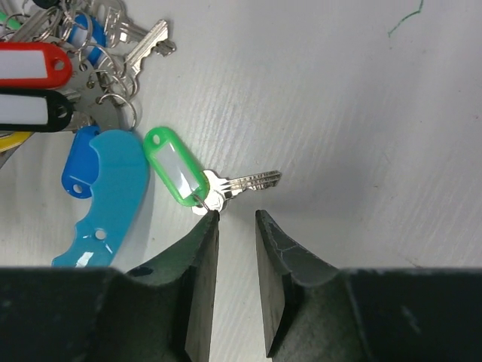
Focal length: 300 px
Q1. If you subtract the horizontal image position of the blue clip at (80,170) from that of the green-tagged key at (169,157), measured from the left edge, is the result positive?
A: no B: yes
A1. B

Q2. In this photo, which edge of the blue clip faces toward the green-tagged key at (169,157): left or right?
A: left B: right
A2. B

